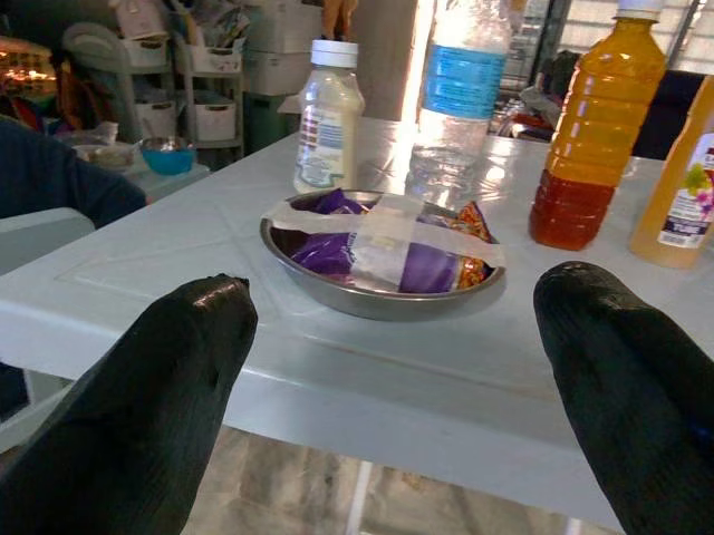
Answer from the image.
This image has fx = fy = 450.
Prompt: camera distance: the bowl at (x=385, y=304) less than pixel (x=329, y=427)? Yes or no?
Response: No

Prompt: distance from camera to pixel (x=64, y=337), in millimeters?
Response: About 226 millimeters

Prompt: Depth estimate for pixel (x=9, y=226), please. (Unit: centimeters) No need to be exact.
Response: About 55 centimeters

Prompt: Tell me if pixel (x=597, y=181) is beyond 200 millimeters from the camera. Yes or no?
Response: Yes

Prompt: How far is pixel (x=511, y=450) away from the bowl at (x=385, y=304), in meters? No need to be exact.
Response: About 0.09 meters

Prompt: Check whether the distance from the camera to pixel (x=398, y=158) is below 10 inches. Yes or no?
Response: No

